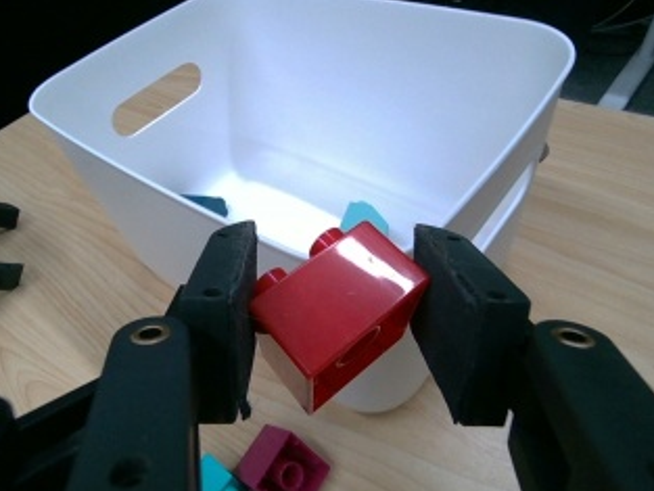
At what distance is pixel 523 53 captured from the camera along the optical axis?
9.31 inches

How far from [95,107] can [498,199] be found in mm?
257

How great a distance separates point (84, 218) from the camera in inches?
15.97

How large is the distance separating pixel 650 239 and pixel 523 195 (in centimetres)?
14.3

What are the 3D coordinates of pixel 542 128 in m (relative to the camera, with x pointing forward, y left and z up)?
(0.197, -0.090, 0.049)

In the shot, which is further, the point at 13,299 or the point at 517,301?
the point at 13,299

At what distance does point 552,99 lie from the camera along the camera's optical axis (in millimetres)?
189

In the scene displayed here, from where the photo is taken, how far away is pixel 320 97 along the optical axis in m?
0.35

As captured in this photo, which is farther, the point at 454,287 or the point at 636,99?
the point at 636,99

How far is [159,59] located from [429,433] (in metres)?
0.30

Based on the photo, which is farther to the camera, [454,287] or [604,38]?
[604,38]

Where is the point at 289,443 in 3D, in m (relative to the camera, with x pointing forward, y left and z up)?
(0.227, 0.019, -0.100)

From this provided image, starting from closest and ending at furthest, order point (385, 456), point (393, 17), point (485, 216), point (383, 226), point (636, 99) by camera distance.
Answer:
point (485, 216)
point (385, 456)
point (393, 17)
point (383, 226)
point (636, 99)

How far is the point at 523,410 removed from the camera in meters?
0.07

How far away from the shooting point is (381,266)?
0.311 ft

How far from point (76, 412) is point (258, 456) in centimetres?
18.4

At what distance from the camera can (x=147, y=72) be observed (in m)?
0.31

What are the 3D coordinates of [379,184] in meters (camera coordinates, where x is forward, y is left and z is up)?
(0.362, -0.040, 0.048)

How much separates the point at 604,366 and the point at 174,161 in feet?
1.13

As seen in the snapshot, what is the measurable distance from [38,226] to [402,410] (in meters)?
0.36

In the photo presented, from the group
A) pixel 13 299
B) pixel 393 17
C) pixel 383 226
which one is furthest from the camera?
pixel 13 299

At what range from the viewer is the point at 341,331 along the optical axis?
0.281 feet

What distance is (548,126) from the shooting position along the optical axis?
20.9cm
